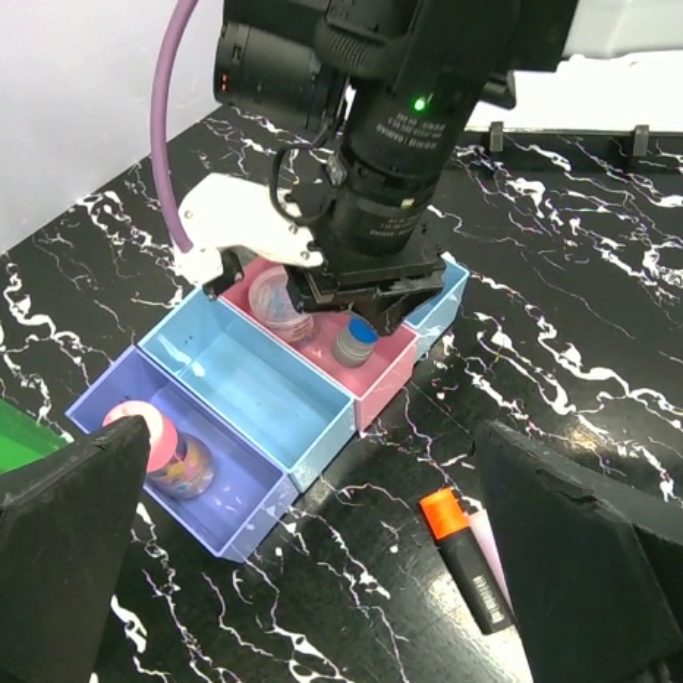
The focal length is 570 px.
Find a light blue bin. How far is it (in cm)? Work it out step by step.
Location: (436, 315)
Opposite edges: (419, 337), (463, 267)
Size in the image = sqrt((463 - 419)^2 + (337 - 267)^2) = 83 px
True size ≈ 6.9 cm
Distance from the camera = focal length * true size / size in the image = 570 * 6.9 / 83 = 47.4 cm
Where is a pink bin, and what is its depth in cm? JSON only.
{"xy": [393, 374], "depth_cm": 45.1}
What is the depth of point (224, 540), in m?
0.452
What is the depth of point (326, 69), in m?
0.249
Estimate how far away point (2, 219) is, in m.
0.591
